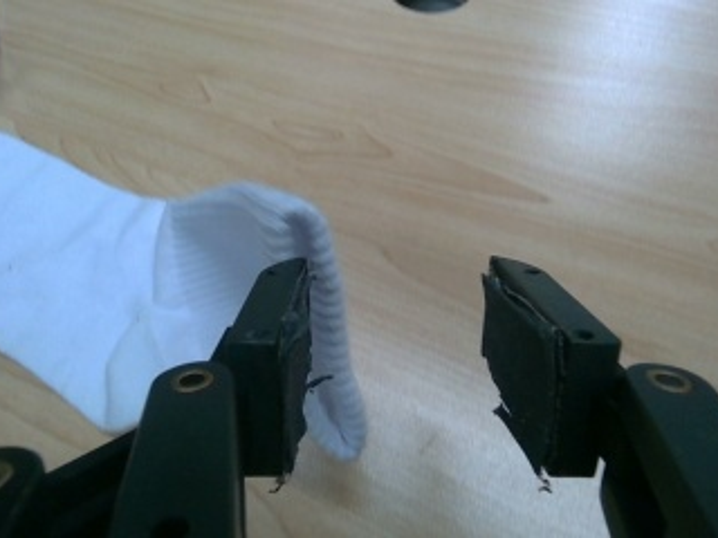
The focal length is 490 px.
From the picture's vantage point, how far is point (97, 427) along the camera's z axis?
168mm

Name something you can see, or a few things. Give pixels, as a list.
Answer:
- ribbed cuff (324, 303)

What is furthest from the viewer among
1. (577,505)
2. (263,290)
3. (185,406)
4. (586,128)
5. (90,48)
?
(90,48)

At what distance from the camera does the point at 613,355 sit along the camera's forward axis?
0.234 feet

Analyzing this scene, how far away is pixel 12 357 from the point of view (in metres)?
0.182

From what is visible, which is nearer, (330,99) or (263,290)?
(263,290)

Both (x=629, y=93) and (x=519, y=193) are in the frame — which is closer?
(x=519, y=193)

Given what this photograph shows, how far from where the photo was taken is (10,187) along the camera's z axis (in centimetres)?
22.4

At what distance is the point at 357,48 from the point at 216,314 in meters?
0.168

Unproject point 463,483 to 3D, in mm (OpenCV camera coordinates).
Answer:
(33, 68, 155)

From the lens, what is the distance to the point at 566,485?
153mm

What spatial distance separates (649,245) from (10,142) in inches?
11.71

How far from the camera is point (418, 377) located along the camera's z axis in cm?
17.2

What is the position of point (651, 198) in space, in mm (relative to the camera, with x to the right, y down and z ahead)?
(125, -30, 208)

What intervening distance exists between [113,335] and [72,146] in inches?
4.30

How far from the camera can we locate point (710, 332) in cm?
17.7

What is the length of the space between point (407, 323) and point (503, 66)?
0.155 m

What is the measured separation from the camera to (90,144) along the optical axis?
236mm
